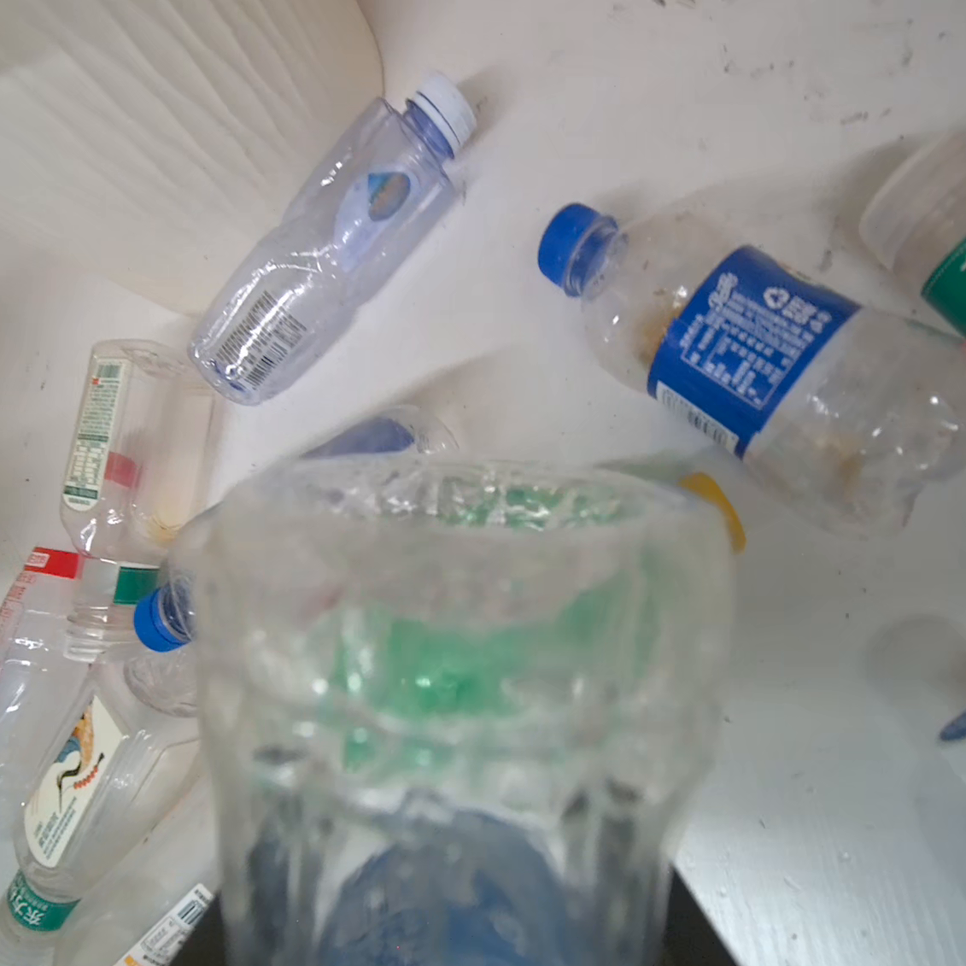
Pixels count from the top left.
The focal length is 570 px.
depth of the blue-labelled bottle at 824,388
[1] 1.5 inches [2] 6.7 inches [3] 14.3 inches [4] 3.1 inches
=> 2
